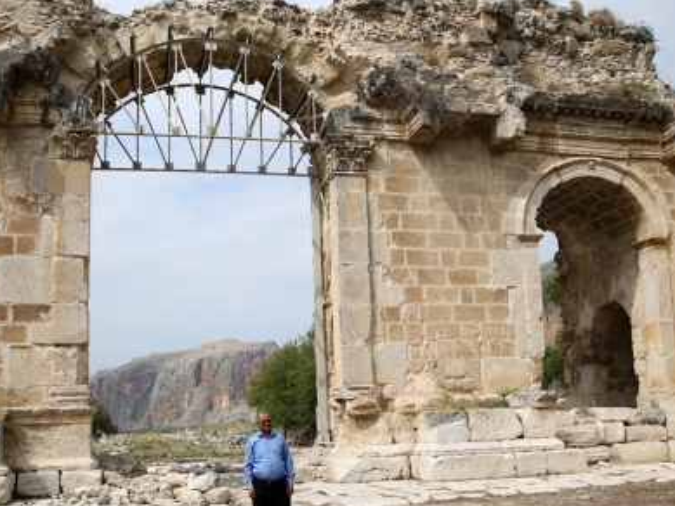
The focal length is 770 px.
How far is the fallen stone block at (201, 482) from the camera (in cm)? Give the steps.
Edges: (186, 487), (217, 477)
Actual size ≈ 37.4 cm
Size in the image = √((217 - 186)² + (487 - 477)²) = 33 px
Depth = focal length · actual size / size in the image = 770 · 37.4 / 33 = 872.7 cm
